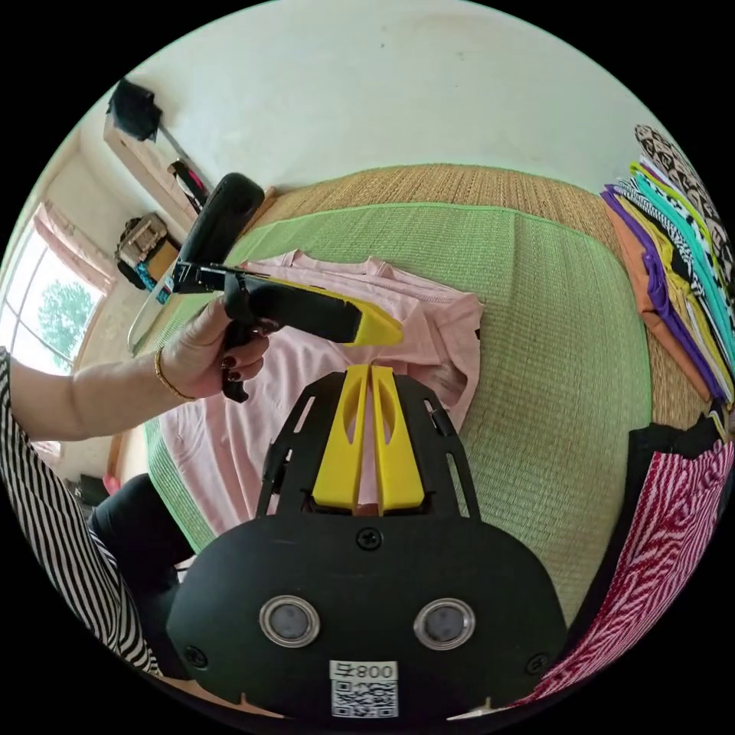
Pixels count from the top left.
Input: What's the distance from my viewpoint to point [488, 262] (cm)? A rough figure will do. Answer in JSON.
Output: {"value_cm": 23}
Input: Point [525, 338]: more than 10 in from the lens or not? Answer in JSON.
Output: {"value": false}
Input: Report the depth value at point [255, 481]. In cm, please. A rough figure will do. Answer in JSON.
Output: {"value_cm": 21}
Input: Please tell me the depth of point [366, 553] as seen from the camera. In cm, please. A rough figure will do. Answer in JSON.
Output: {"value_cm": 4}
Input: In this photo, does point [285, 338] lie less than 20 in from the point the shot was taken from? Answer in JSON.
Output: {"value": true}
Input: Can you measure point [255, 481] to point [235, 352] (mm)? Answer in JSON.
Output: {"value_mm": 150}
